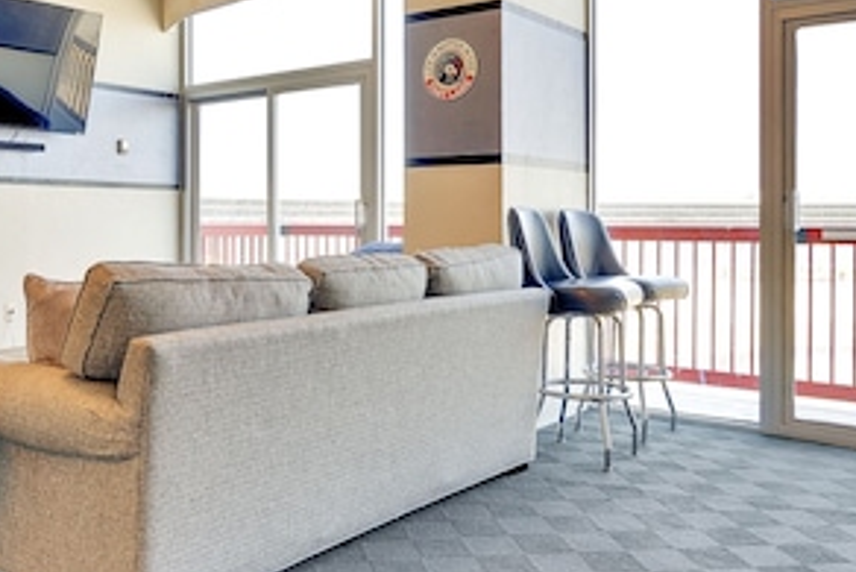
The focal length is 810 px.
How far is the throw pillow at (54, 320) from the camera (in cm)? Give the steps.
Edge pixels: (52, 278), (39, 364)
True span ≈ 23.9 cm
Span in pixels = √((52 − 39)² + (364 − 278)²) = 87 px
Distance from the camera = focal length × true span ÷ span in pixels = 810 × 23.9 ÷ 87 = 222.5 cm
